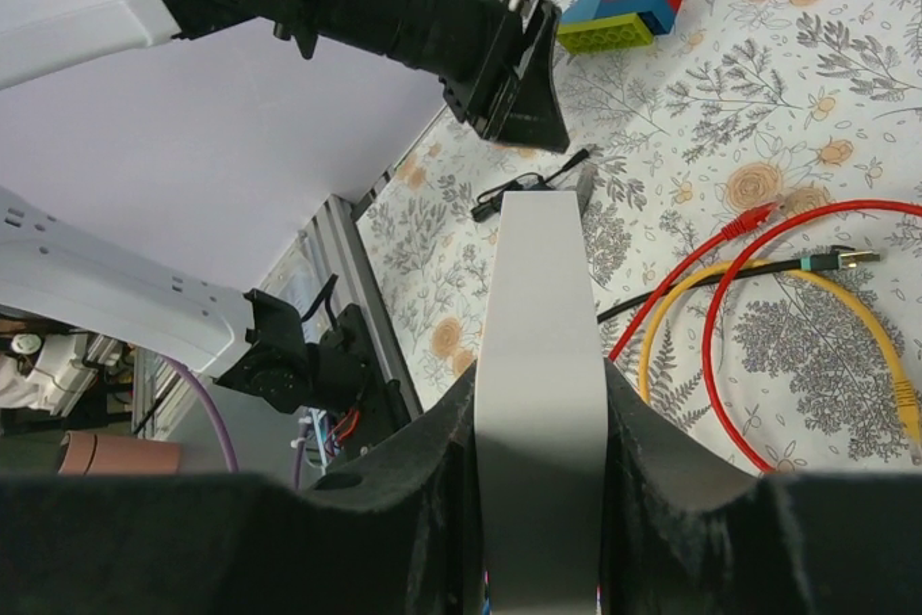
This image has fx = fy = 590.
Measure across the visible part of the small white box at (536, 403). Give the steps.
True size ≈ 2.2 cm
Opposite edges: (474, 403), (607, 403)
Size in pixels = 607 - 474 = 133 px
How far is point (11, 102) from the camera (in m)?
0.586
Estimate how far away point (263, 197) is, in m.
0.767
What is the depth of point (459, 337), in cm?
54.6
